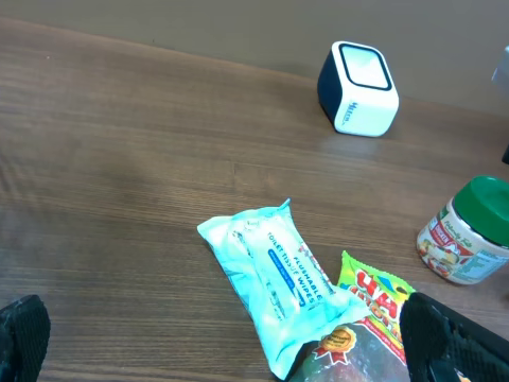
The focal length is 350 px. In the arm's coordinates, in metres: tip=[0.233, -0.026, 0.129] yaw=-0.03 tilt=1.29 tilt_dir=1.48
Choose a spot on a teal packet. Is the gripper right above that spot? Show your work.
Teal packet: pixel (297, 306)
Going straight down, the gripper lands: below the picture
Error right in the picture ~ 0.068 m
Error up in the picture ~ 0.065 m
Picture right, in the arm's axes = (cos(yaw), sin(yaw)) = (cos(-0.03), sin(-0.03)) = (1.000, -0.030)
Picture up, in the arm's axes = (-sin(yaw), cos(yaw)) = (0.030, 1.000)
Move = error right * picture right + error up * picture up = 0.068 * (1.000, -0.030) + 0.065 * (0.030, 1.000) = (0.070, 0.063) m
Goal = tip + move = (0.233, -0.026) + (0.070, 0.063) = (0.303, 0.037) m
Distance to move = sqrt(0.070**2 + 0.063**2) = 0.094 m
Lined up (within 0.02 m)? 0.094 >= 0.02, so no
